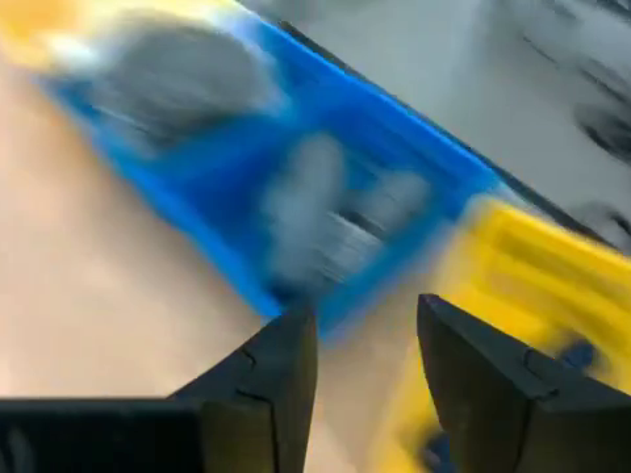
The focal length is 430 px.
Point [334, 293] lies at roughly 0.182 m from the camera.
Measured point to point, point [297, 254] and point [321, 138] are 0.079 m apart.
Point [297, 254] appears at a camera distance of 0.188 m.
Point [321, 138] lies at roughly 0.235 m from the camera.
